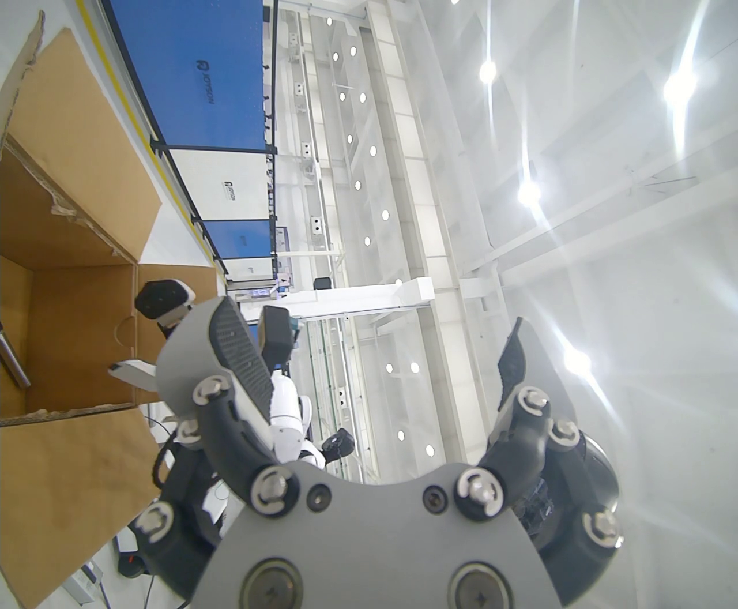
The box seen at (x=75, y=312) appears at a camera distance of 0.39 metres.
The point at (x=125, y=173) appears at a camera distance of 0.36 metres.
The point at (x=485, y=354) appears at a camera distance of 5.32 metres.
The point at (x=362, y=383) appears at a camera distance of 7.56 metres.
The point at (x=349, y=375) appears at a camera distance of 7.55 metres.
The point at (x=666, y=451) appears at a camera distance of 2.96 metres.
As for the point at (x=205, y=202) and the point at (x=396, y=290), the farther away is the point at (x=396, y=290).
